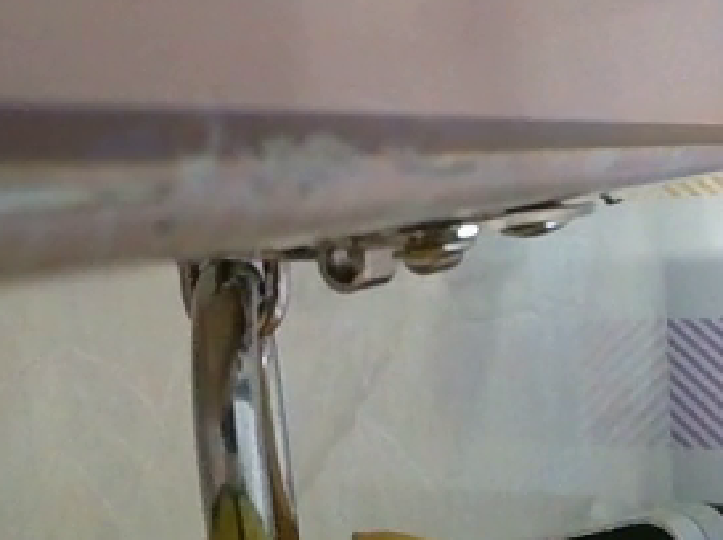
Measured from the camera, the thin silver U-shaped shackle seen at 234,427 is 66 mm away.
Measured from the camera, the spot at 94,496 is 164 mm away.
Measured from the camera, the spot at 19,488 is 149 mm away.
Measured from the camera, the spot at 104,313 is 168 mm away.
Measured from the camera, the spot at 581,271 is 475 mm away.
